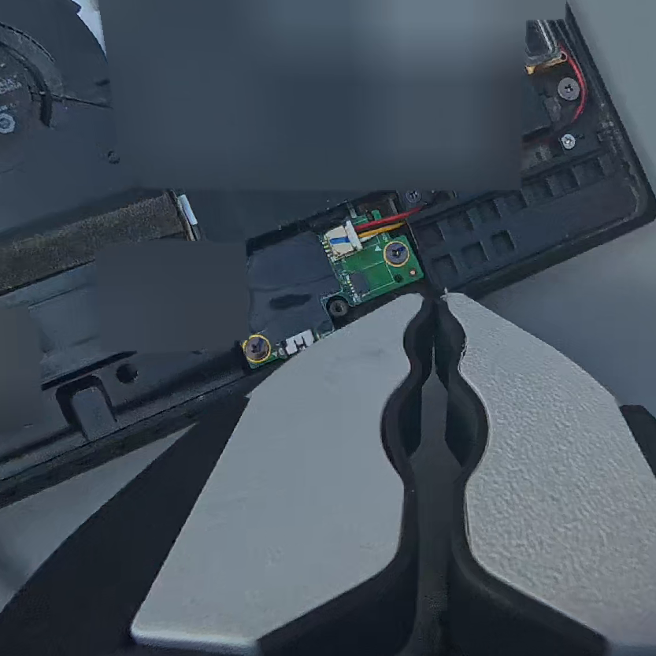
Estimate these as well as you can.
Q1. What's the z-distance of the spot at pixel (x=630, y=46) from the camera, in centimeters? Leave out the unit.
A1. 16.6

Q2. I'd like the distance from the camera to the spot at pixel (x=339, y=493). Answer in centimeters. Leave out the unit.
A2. 8.0

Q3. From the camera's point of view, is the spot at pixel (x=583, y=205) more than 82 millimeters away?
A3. Yes

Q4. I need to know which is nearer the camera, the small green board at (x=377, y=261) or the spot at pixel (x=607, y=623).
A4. spot at pixel (x=607, y=623)

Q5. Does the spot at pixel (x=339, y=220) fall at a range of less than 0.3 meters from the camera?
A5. Yes

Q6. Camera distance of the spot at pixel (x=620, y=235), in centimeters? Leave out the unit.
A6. 15.4

